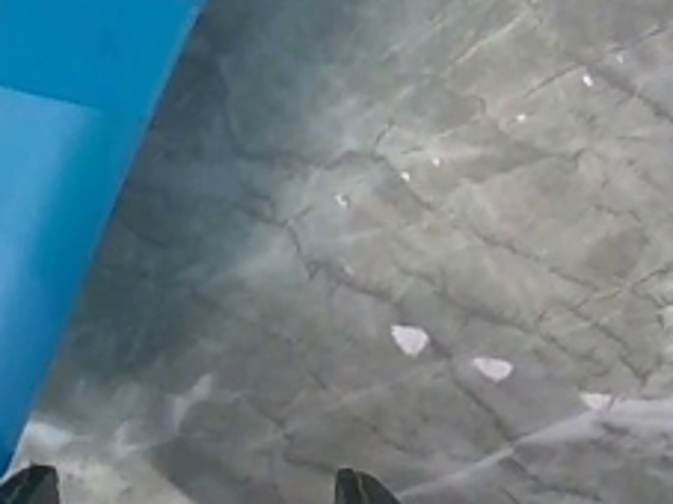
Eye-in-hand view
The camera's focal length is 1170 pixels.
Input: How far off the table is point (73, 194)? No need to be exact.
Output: 32 millimeters.
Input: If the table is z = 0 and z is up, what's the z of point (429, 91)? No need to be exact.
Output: 0 millimeters.
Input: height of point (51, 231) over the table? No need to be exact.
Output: 33 millimeters.
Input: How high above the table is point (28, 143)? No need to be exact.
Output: 37 millimeters.
